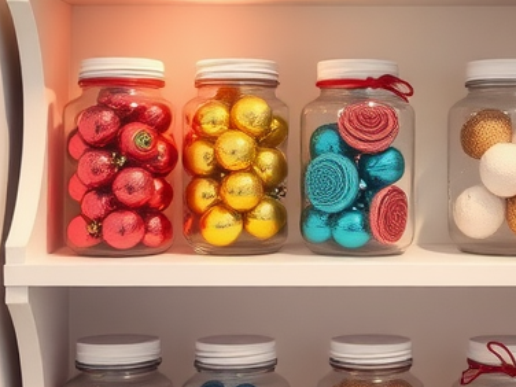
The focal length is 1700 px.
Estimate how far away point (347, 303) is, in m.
1.234
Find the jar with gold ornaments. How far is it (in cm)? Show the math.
Position in the image: (235, 159)
Endpoints: (235, 255), (236, 56)
Size in the image = √((236 - 235)² + (255 - 56)²) = 199 px
Real size ≈ 13.3 cm
Depth = focal length × real size / size in the image = 1700 × 13.3 / 199 = 113.6 cm
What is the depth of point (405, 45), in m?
1.230
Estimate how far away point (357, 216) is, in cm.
112.9
